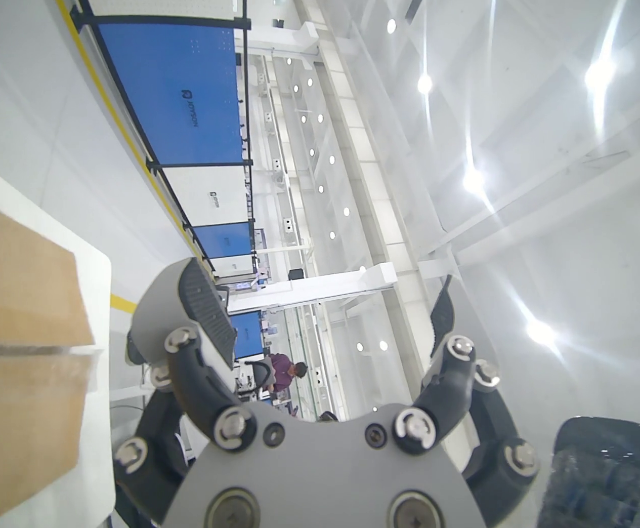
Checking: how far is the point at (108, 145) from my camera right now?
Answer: I'd say 1856mm.
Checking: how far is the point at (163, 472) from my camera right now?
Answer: I'd say 65mm.
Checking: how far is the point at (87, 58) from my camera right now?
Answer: I'd say 1540mm.
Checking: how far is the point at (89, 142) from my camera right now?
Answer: I'd say 1614mm.
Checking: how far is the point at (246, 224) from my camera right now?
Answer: I'd say 4035mm.
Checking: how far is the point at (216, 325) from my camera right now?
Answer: I'd say 97mm.
